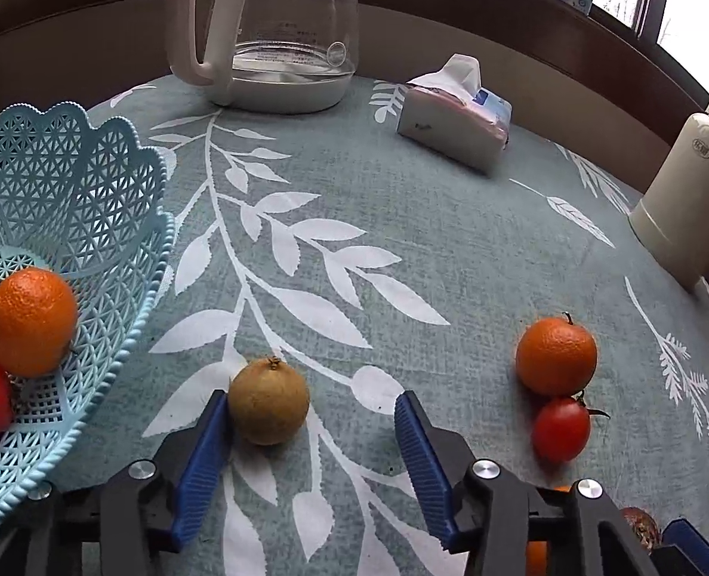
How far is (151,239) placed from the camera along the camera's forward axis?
0.366 feet

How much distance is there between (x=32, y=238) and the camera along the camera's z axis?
0.132 m

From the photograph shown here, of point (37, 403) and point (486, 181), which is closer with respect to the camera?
point (37, 403)

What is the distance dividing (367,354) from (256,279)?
0.058 metres

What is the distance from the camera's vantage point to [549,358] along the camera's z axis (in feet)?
0.443

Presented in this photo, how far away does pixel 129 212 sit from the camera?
125mm

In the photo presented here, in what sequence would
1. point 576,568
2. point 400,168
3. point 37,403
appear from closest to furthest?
point 576,568, point 37,403, point 400,168

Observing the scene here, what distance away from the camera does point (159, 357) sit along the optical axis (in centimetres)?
12.3

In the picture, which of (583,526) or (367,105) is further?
(367,105)

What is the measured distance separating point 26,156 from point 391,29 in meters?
0.480

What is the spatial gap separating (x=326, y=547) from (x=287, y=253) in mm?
127

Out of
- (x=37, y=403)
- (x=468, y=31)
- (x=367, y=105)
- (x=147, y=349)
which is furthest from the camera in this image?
(x=468, y=31)

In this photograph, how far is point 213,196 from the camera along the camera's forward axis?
0.190m

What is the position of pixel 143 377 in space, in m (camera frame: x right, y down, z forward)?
(-0.077, 0.033, 0.116)

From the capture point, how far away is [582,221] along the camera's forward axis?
287mm

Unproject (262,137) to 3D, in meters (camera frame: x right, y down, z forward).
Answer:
(-0.065, -0.111, 0.247)

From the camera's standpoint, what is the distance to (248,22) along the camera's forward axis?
0.799 ft

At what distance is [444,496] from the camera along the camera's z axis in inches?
2.80

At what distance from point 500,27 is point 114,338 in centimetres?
58.1

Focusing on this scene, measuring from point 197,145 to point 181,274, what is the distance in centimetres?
12.1

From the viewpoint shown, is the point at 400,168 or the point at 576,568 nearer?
the point at 576,568

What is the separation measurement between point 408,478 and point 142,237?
0.127 meters

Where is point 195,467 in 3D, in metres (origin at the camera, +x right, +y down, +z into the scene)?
(-0.037, 0.043, 0.074)
